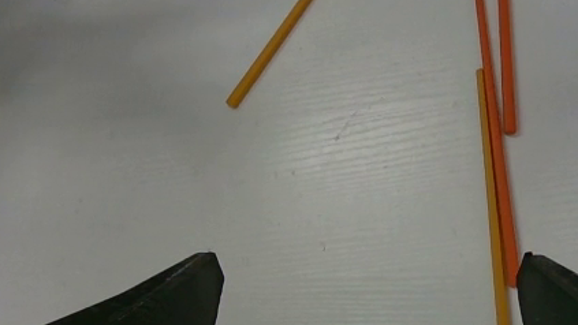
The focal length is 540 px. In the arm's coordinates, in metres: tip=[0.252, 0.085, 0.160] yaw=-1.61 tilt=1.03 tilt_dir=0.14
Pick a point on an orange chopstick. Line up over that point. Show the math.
Orange chopstick: at (499, 159)
Where the gripper would land: (453, 267)
Error right in the image ≈ 0.028 m
Error up in the image ≈ 0.059 m
Image right, in the arm's axes = (cos(yaw), sin(yaw)) = (cos(-1.61), sin(-1.61)) = (-0.039, -0.999)
Image up, in the arm's axes = (-sin(yaw), cos(yaw)) = (0.999, -0.039)
Move = error right * image right + error up * image up = 0.028 * (-0.039, -0.999) + 0.059 * (0.999, -0.039) = (0.058, -0.030) m
New position = tip + move = (0.252, 0.085) + (0.058, -0.030) = (0.310, 0.055) m
Length of the move = sqrt(0.058^2 + (-0.030)^2) = 0.065 m
Lined up before the move (within 0.02 m)? 0.065 >= 0.02, so no
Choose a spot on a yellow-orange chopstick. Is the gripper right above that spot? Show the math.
Yellow-orange chopstick: at (290, 22)
Where the gripper would land: (453, 267)
Error right in the image ≈ -0.100 m
Error up in the image ≈ 0.158 m
Image right, in the arm's axes = (cos(yaw), sin(yaw)) = (cos(-1.61), sin(-1.61)) = (-0.039, -0.999)
Image up, in the arm's axes = (-sin(yaw), cos(yaw)) = (0.999, -0.039)
Move = error right * image right + error up * image up = -0.100 * (-0.039, -0.999) + 0.158 * (0.999, -0.039) = (0.162, 0.094) m
New position = tip + move = (0.252, 0.085) + (0.162, 0.094) = (0.414, 0.179) m
Length of the move = sqrt(0.162^2 + 0.094^2) = 0.187 m
Lined up (within 0.02 m)? 0.187 >= 0.02, so no
